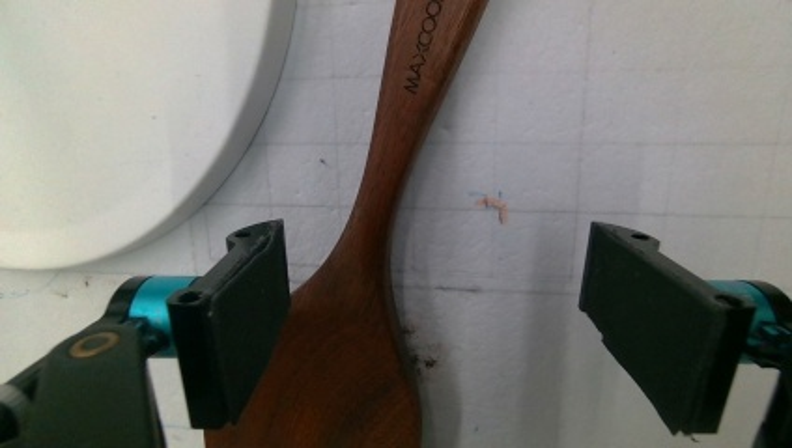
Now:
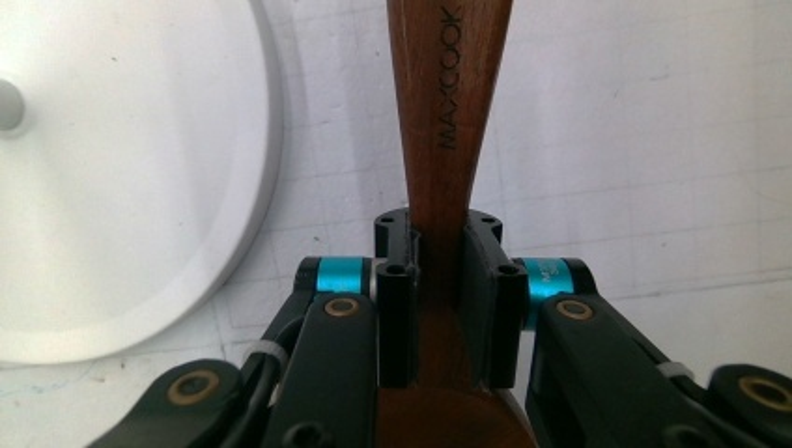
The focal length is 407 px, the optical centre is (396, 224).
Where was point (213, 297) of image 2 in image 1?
[191, 218]
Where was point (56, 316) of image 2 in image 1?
[9, 213]
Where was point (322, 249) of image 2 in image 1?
[328, 175]
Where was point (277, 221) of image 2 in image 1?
[276, 132]
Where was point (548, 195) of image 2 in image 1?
[646, 141]
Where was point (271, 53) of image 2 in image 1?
out of view
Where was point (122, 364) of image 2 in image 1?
[86, 282]
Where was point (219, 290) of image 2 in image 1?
[198, 210]
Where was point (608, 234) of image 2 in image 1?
[722, 209]
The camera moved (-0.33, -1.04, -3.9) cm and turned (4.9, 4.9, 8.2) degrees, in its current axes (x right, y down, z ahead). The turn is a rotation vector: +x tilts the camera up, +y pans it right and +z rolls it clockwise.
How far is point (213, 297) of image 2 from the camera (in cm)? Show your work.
Match in image 1: (191, 218)
Lens distortion: small
With the camera's turn undone = (191, 218) rotated by (-4.9, -4.9, -8.2) degrees = (148, 287)
Parallax in x = 148 - 213 = -65 px
Pixels from centre = 148 - 396 = -248 px
Depth = (focal length * move right - pixels from centre * move ahead) / parallax = (407 * (-0.33) - (-248) * (-3.9)) / (-65) = (-134.31 - 967.2) / (-65) = -1101.51 / (-65) = 16.9 cm
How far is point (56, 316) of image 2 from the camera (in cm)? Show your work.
Match in image 1: (9, 213)
Lens distortion: small
With the camera's turn undone = (9, 213) rotated by (-4.9, -4.9, -8.2) degrees = (-61, 312)
Parallax in x = -61 - 56 = -117 px
Pixels from centre = -61 - 396 = -457 px
Depth = (focal length * move right - pixels from centre * move ahead) / parallax = (407 * (-0.33) - (-457) * (-3.9)) / (-117) = (-134.31 - 1782.3) / (-117) = -1916.61 / (-117) = 16.4 cm
